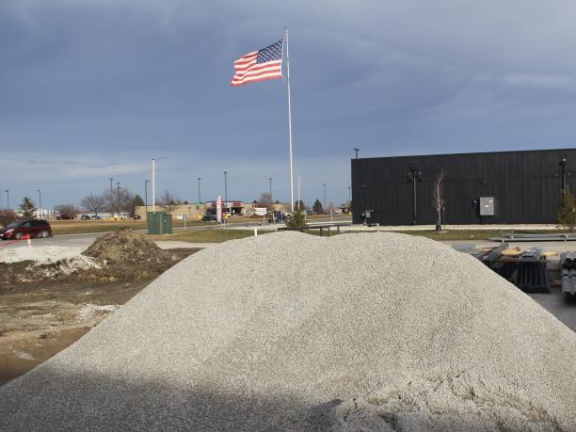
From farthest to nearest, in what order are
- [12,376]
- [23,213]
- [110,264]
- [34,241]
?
[23,213]
[34,241]
[110,264]
[12,376]

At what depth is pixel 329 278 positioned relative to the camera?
560cm

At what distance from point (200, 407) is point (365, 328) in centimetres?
168

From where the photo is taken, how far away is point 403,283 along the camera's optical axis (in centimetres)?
528

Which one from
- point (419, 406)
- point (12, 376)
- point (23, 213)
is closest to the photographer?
point (419, 406)

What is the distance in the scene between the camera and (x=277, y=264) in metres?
6.08

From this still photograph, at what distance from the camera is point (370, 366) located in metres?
4.21

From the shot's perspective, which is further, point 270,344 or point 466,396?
point 270,344

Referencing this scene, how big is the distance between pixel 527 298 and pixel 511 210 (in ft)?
105

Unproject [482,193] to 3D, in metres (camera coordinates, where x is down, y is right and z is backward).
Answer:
(-1.67, 14.42, -34.96)

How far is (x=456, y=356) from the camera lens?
13.6ft

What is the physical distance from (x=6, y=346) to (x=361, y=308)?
5.39 meters

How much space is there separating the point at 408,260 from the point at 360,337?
1.51 m

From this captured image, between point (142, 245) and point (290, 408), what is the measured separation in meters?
15.9

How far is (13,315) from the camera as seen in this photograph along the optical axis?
9.50 meters

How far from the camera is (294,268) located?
19.5 ft

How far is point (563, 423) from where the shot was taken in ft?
11.7

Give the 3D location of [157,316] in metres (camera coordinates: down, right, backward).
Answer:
(1.14, -1.46, -5.54)

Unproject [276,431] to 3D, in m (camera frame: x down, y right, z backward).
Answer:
(1.60, -0.08, -3.60)

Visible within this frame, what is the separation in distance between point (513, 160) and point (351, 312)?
33.4m

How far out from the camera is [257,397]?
4074 mm

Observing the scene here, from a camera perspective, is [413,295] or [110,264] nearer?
[413,295]

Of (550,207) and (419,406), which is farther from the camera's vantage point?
(550,207)
